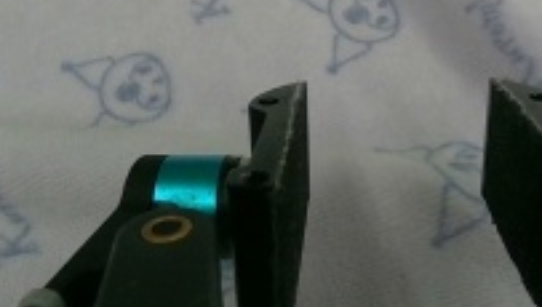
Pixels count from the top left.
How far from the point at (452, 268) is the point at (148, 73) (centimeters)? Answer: About 9 centimeters.
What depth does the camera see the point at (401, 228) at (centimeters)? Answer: About 12 centimeters.
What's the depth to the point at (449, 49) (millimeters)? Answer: About 143 millimeters.
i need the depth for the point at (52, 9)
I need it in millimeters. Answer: About 165 millimeters.
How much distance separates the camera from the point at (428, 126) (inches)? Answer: About 5 inches.
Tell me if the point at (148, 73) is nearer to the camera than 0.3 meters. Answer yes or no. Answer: Yes.
